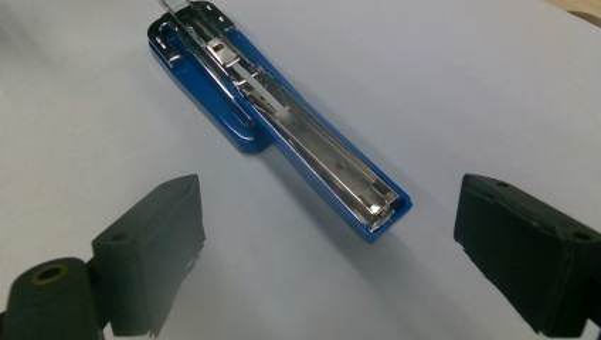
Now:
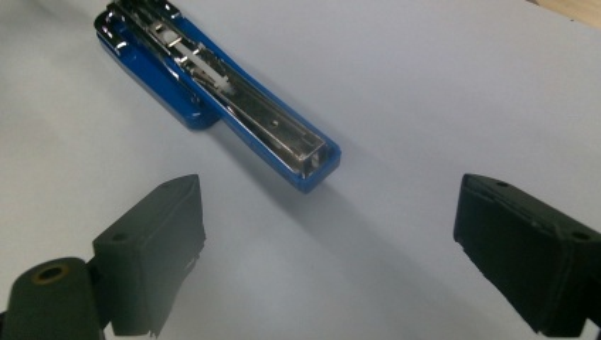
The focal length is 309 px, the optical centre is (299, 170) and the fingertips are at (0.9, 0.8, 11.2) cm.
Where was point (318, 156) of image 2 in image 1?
[388, 208]
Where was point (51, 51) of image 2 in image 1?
[104, 59]
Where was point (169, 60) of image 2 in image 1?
[226, 81]
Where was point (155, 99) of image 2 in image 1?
[205, 116]
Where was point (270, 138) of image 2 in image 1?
[334, 179]
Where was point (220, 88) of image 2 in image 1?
[280, 118]
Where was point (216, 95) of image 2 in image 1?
[276, 126]
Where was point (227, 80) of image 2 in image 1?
[288, 109]
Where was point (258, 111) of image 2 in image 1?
[323, 149]
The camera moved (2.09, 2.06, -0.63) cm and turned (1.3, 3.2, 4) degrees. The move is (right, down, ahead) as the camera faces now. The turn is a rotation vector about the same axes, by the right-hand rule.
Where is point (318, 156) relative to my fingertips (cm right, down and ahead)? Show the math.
Match in image 1: (388, 208)
Lens distortion: small
Without the rotation = (388, 208) rotated by (-1.3, -3.2, -4) degrees = (372, 209)
Parallax in x = 372 − 318 = 54 px
Pixels from centre = 372 − 299 = 73 px
Depth = (focal length × move right − pixels from centre × move ahead) ÷ parallax = (309 × 2.09 − 73 × (-0.63)) ÷ 54 = (645.81 − (-45.99)) ÷ 54 = 691.8 ÷ 54 = 12.8 cm
Right of the camera = (x − centre x) × depth ÷ focal length = (318 − 299) × 12.8 ÷ 309 = 0.8 cm
Down from the camera = (y − centre y) × depth ÷ focal length = (156 − 170) × 12.8 ÷ 309 = -0.6 cm
From the fingertips = (right, down, depth) − fingertips = (0.8, -0.6, 12.8) − (0.9, 0.8, 11.2) = (-0.1, -1.4, 1.6) cm
Is that point where the fingertips would close? no
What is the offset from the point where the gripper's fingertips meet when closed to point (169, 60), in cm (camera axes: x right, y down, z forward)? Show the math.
Match in image 1: (226, 81)
Lens distortion: small
Without the rotation = (226, 81) rotated by (-1.3, -3.2, -4) degrees = (202, 93)
Parallax in x = 202 − 169 = 33 px
Pixels from centre = 202 − 299 = -97 px
Depth = (focal length × move right − pixels from centre × move ahead) ÷ parallax = (309 × 2.09 − (-97) × (-0.63)) ÷ 33 = (645.81 − 61.11) ÷ 33 = 584.7 ÷ 33 = 17.7 cm
Right of the camera = (x − centre x) × depth ÷ focal length = (169 − 299) × 17.7 ÷ 309 = -7.4 cm
Down from the camera = (y − centre y) × depth ÷ focal length = (60 − 170) × 17.7 ÷ 309 = -6.3 cm
From the fingertips = (right, down, depth) − fingertips = (-7.4, -6.3, 17.7) − (0.9, 0.8, 11.2) = (-8.3, -7.1, 6.5) cm
Is that point where the fingertips would close? no
